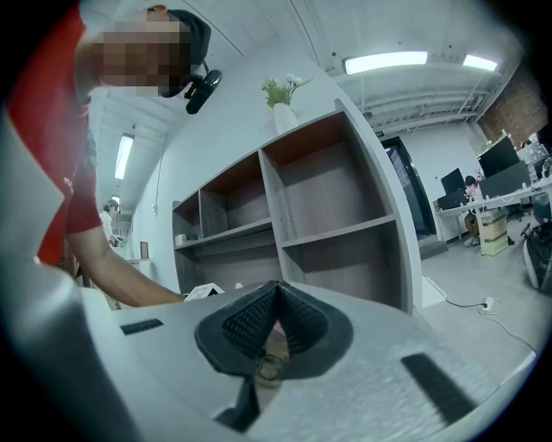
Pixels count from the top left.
Q: Give the depth of the point at (357,142) relative to the camera. A rough figure will do.
A: ~263 mm
Q: Give me the depth of the point at (285,133). A rough figure will do.
A: ~315 mm
Q: Compare the depth of the point at (232,115) and the point at (305,130); which is closer to the camera?
A: the point at (305,130)
Q: How far is the point at (349,252) from where the picture was taken? A rough figure will do.
A: ~339 mm
Q: Estimate depth: the point at (164,224). A rough figure will do.
A: ~1033 mm
Q: I want to know how far the point at (328,280) is from the camera. A rough figure will do.
A: ~358 mm
